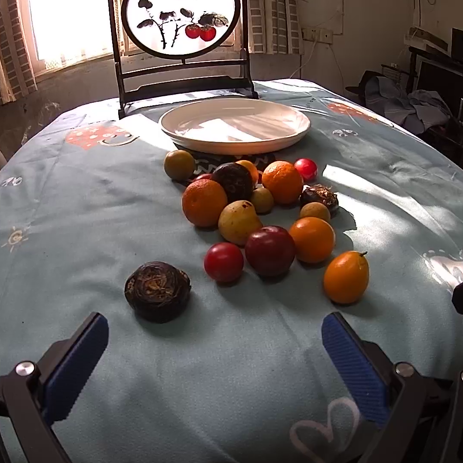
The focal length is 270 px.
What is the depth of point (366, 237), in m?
0.227
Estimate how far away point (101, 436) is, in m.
0.107
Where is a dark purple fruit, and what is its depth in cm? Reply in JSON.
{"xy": [317, 193], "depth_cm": 25.6}
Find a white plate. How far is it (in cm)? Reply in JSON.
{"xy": [217, 125], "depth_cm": 45.2}
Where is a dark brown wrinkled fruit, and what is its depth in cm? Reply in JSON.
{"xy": [157, 290], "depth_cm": 17.6}
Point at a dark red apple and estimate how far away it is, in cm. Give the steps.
Position in the image: (270, 247)
Endpoints: (245, 251), (295, 251)
Apparent size = 295 − 245 = 50 px
Actual size ≈ 3.8 cm
Distance = focal length × actual size / apparent size = 270 × 3.8 / 50 = 20.5 cm
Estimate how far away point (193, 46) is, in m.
0.551
